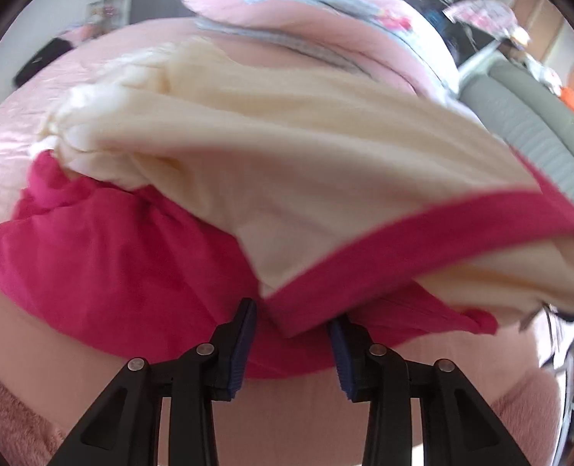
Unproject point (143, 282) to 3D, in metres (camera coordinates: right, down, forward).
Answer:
(-0.092, 0.031, 0.130)

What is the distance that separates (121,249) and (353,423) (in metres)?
0.213

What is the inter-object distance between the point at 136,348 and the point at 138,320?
1.9cm

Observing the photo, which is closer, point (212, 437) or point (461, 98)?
point (212, 437)

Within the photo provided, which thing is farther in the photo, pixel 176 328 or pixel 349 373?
pixel 176 328

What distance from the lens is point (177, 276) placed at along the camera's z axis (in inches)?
5.47

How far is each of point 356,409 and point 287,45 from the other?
2.757ft

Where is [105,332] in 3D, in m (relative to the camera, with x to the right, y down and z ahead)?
(-0.121, 0.065, 0.113)

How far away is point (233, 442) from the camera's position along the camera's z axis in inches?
4.26

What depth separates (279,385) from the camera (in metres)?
0.141

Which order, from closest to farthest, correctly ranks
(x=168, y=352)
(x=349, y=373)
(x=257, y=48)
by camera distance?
(x=349, y=373), (x=168, y=352), (x=257, y=48)

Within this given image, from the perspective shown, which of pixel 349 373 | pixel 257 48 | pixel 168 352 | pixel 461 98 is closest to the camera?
pixel 349 373

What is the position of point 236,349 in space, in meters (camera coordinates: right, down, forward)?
(-0.018, 0.042, 0.077)

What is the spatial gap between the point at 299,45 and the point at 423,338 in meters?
0.776

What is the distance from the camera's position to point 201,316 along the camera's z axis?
0.131m

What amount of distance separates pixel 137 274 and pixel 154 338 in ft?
0.140

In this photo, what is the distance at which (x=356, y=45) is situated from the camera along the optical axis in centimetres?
49.9

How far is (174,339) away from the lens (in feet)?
0.406

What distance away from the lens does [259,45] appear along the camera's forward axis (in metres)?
0.547

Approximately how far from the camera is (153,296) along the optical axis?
0.422ft

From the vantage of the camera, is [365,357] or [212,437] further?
[365,357]

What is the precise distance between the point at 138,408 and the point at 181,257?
0.103m

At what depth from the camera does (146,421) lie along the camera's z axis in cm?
4.3
